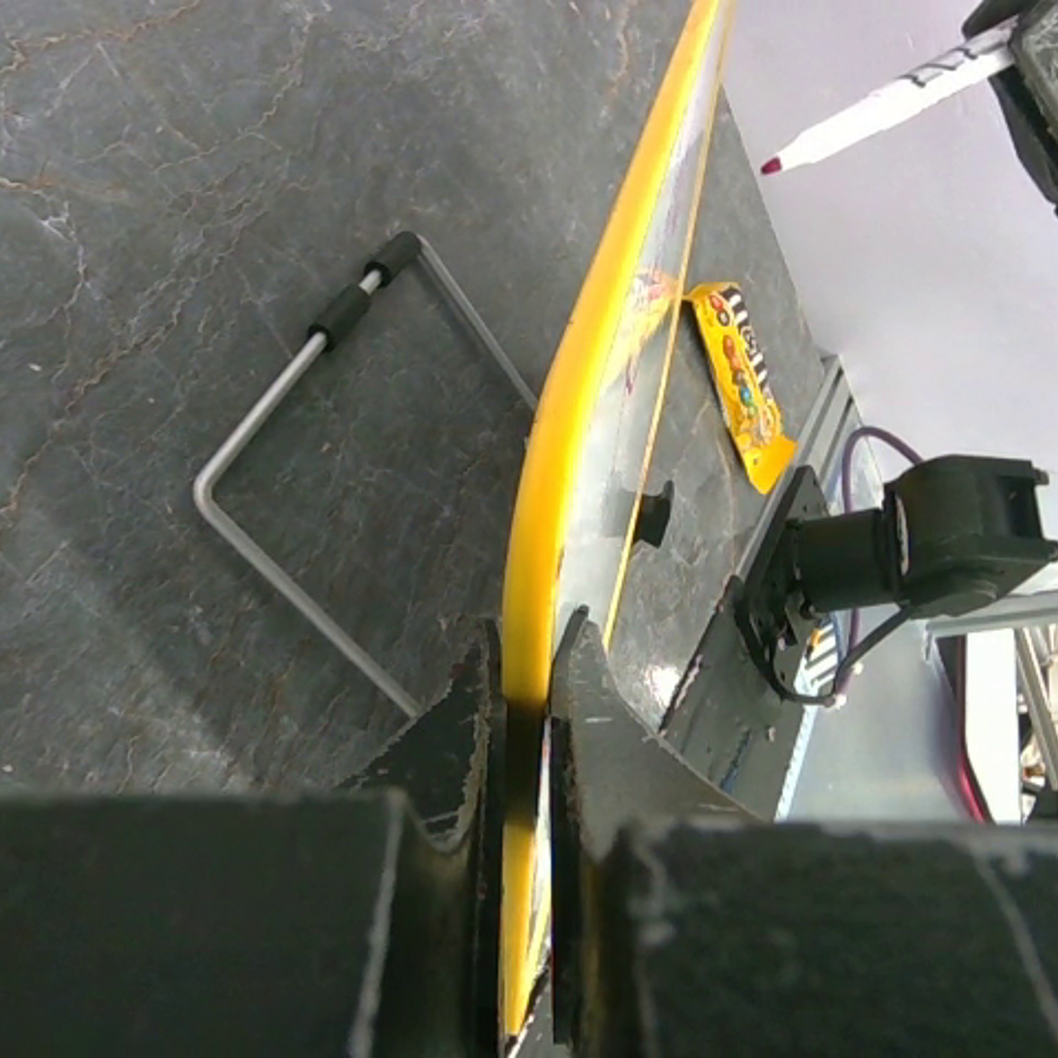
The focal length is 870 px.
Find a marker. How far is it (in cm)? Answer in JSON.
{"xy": [981, 56], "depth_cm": 21.8}
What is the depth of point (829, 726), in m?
0.599
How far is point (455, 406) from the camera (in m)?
0.330
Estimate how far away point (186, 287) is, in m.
0.242
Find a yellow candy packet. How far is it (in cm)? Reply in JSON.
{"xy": [717, 303], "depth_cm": 53.4}
